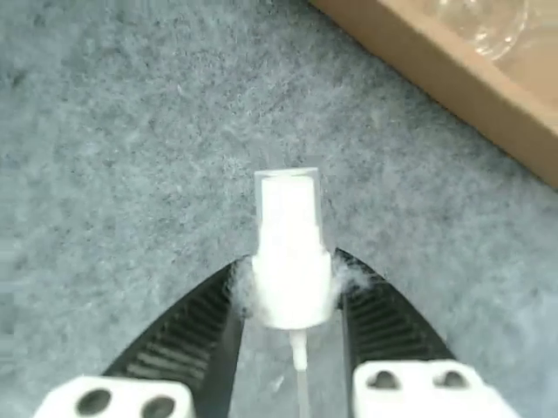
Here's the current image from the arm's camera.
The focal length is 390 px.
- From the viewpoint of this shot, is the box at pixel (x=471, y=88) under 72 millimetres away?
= no
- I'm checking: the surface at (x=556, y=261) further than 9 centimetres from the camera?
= yes
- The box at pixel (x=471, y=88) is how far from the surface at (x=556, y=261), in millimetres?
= 97
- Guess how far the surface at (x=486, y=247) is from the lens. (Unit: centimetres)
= 16.9
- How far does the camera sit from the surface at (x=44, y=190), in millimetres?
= 159
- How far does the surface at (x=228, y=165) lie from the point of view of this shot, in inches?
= 6.3
